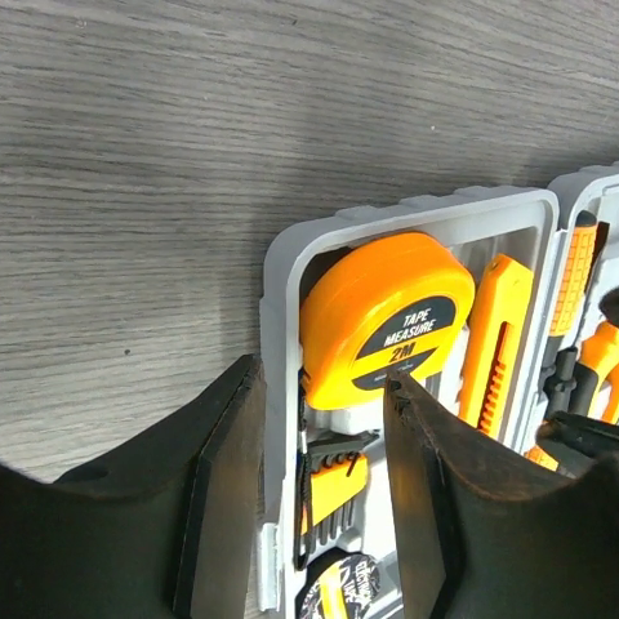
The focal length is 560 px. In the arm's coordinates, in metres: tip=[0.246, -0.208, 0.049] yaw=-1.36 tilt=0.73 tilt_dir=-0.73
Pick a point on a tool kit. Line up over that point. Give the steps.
Tool kit: at (441, 289)
Where the gripper would land: (289, 353)
Error right in the picture ≈ 0.044 m
Error up in the picture ≈ 0.014 m
Picture right, in the arm's axes = (cos(yaw), sin(yaw)) = (cos(-1.36), sin(-1.36)) = (0.209, -0.978)
Picture up, in the arm's axes = (-sin(yaw), cos(yaw)) = (0.978, 0.209)
Move = error right × picture right + error up × picture up = 0.044 × (0.209, -0.978) + 0.014 × (0.978, 0.209) = (0.023, -0.040) m
New position = tip + move = (0.246, -0.208) + (0.023, -0.040) = (0.269, -0.248) m
Distance to move = √(0.023² + (-0.040)²) = 0.046 m
Lined up before moving (within 0.02 m)? 0.046 ≥ 0.02, so no
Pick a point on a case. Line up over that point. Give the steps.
Case: at (488, 222)
Where the gripper would land: (289, 353)
Error right in the picture ≈ 0.082 m
Error up in the picture ≈ 0.024 m
Picture right, in the arm's axes = (cos(yaw), sin(yaw)) = (cos(-1.36), sin(-1.36)) = (0.209, -0.978)
Picture up, in the arm's axes = (-sin(yaw), cos(yaw)) = (0.978, 0.209)
Move = error right × picture right + error up × picture up = 0.082 × (0.209, -0.978) + 0.024 × (0.978, 0.209) = (0.041, -0.075) m
New position = tip + move = (0.246, -0.208) + (0.041, -0.075) = (0.287, -0.283) m
Distance to move = √(0.041² + (-0.075)²) = 0.085 m
Lined up before moving (within 0.02 m)? 0.085 ≥ 0.02, so no
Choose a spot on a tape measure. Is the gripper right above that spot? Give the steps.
Tape measure: at (384, 310)
Where the gripper would land: (289, 353)
Error right in the picture ≈ 0.022 m
Error up in the picture ≈ 0.014 m
Picture right, in the arm's axes = (cos(yaw), sin(yaw)) = (cos(-1.36), sin(-1.36)) = (0.209, -0.978)
Picture up, in the arm's axes = (-sin(yaw), cos(yaw)) = (0.978, 0.209)
Move = error right × picture right + error up × picture up = 0.022 × (0.209, -0.978) + 0.014 × (0.978, 0.209) = (0.018, -0.019) m
New position = tip + move = (0.246, -0.208) + (0.018, -0.019) = (0.264, -0.227) m
Distance to move = √(0.018² + (-0.019)²) = 0.026 m
Lined up (within 0.02 m)? 0.026 ≥ 0.02, so no
